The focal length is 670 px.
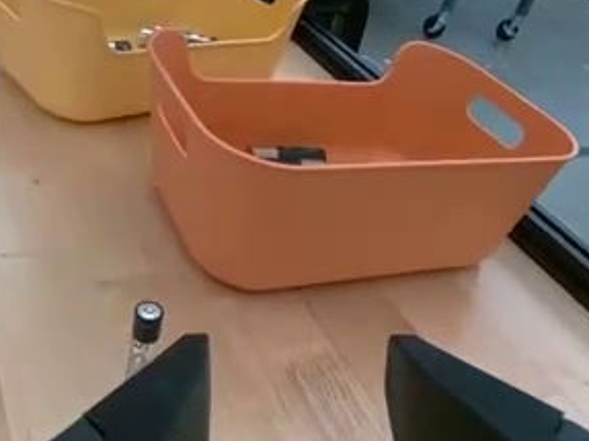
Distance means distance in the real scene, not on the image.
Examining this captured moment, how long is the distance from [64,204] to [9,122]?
0.088 metres

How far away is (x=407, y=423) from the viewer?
0.096 m

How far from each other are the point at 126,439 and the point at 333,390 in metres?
0.219

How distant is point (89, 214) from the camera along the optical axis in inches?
13.11

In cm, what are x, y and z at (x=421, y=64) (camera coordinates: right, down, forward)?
(7.5, -9.3, 40.8)

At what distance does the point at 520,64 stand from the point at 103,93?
11.674ft

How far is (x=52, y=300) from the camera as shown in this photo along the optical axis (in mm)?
278

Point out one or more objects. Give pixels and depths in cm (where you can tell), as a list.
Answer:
- dark battery (294,156)
- standing battery (144,323): 22.8 cm

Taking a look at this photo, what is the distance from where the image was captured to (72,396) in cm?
24.1

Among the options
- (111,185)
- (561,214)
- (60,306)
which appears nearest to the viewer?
(60,306)

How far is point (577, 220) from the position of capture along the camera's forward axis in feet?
7.817

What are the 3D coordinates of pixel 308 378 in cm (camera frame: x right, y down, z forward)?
(0.6, 6.7, 28.0)

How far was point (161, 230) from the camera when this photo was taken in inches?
13.25

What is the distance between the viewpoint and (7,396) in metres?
0.233

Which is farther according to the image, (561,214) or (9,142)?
(561,214)

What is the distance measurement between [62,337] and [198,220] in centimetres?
7.8

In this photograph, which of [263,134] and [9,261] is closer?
[9,261]

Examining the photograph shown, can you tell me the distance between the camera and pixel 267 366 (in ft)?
0.918
